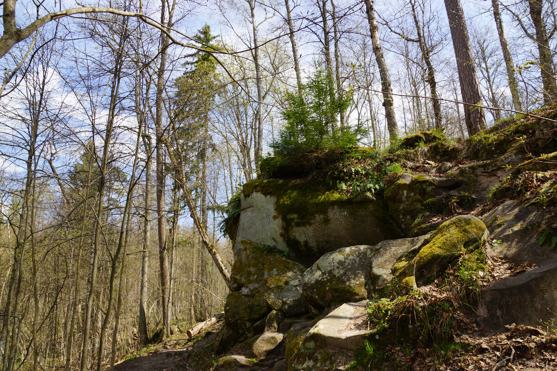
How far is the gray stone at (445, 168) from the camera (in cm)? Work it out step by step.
Edges: (439, 173), (449, 162)
True size ≈ 29.6 cm
Size in pixels = √((449 - 439)² + (173 - 162)²) = 15 px
Focal length ≈ 300 px
Depth = focal length × true size / size in pixels = 300 × 29.6 / 15 = 592.0 cm
